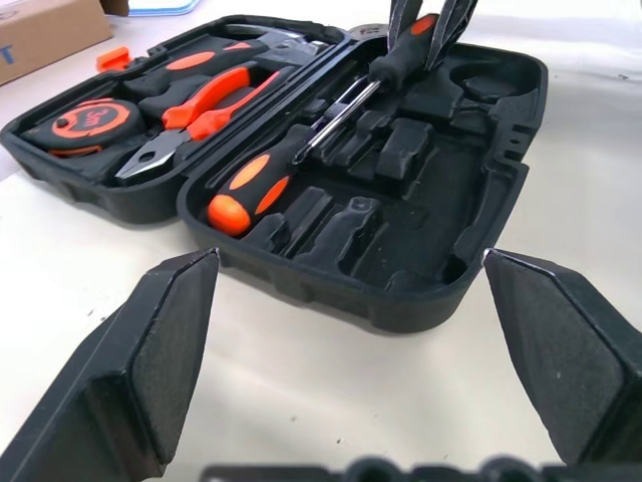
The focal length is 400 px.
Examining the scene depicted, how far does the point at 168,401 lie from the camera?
70 millimetres

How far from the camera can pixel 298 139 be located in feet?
0.726

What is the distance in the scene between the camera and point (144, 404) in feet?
0.205

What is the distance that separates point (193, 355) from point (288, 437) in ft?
0.233

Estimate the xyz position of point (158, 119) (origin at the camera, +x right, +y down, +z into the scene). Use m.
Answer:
(-0.103, -0.079, 0.254)

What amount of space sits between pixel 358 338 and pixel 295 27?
11.06 inches

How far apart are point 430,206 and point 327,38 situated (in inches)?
7.49

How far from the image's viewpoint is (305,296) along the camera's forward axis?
16.5 cm

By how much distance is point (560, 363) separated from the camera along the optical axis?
0.238 ft

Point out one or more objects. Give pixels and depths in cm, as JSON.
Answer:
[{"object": "orange-and-black tape measure", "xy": [85, 122], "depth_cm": 24.3}]

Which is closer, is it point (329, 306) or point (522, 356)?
point (522, 356)

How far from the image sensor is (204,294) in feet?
0.303

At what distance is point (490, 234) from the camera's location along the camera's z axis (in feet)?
0.529

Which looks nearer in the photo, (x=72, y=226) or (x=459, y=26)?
(x=72, y=226)

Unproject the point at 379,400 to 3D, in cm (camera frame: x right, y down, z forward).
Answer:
(2.2, 5.7, 14.5)

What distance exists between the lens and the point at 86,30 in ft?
1.388

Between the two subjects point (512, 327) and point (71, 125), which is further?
point (71, 125)
